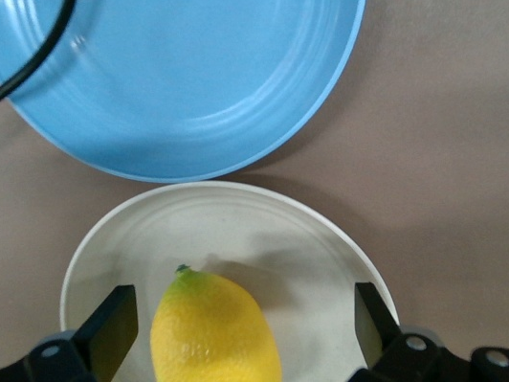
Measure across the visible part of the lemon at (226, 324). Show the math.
True size ≈ 5.7 cm
Edge pixels: (152, 324), (268, 324)
Apparent size = 268 - 152 = 116 px
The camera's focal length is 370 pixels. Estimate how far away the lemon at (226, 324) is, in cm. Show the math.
Depth = focal length × true size / apparent size = 370 × 5.7 / 116 = 18.2 cm
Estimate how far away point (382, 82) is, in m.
0.190
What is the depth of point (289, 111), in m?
0.178
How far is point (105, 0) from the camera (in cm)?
18.6
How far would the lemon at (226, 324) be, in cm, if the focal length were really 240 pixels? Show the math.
Depth = focal length × true size / apparent size = 240 × 5.7 / 116 = 11.8 cm
